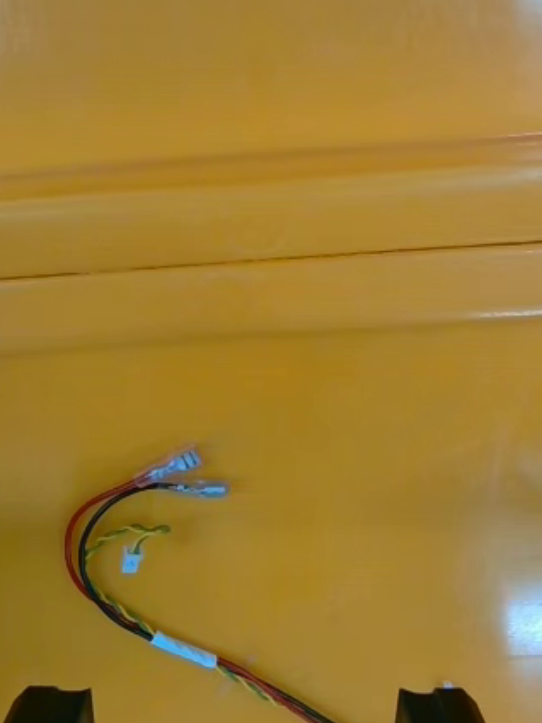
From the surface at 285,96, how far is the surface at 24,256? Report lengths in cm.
My estimate is 8.9 centimetres.
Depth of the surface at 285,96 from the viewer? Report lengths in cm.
18.3 centimetres or so.
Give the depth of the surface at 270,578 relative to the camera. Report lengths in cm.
It's roughly 22.7 centimetres from the lens.
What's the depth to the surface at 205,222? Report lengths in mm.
Maybe 130 millimetres.
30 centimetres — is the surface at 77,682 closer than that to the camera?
Yes
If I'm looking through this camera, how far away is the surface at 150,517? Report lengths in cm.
Looks like 21.9 centimetres.
